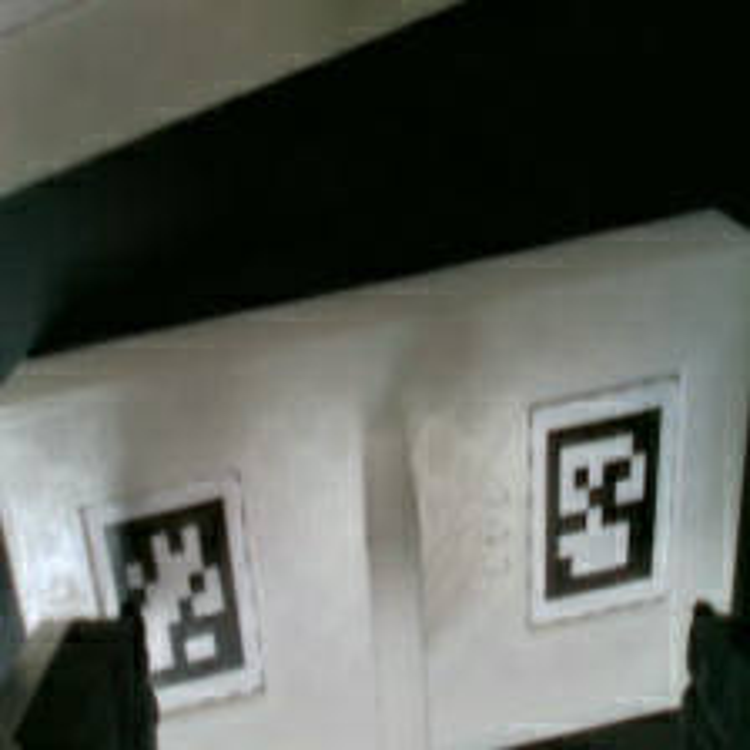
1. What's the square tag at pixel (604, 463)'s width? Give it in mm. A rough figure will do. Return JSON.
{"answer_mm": 25}
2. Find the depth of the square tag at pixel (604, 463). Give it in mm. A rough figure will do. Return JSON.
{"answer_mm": 91}
